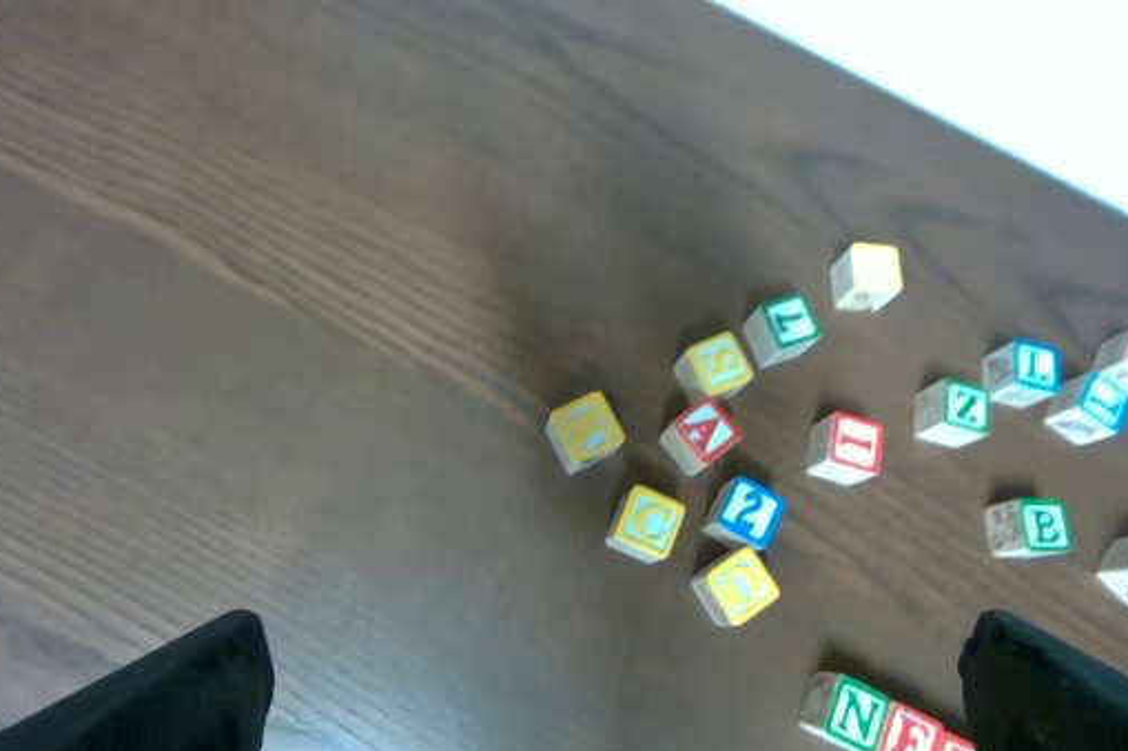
- Give the depth of the yellowish cube at (x=583, y=424) relative to the camera. [cm] Round it.
- approximately 38 cm
- Give me the width of the yellowish cube at (x=583, y=424), please. [cm] Round it.
- approximately 4 cm
- Give your best guess for how wide the yellow-faced block at (x=710, y=368) is. [cm] Round it.
- approximately 4 cm
- I'm about to grab the yellowish block at (x=867, y=280). How wide is it in cm? Round it.
- approximately 4 cm
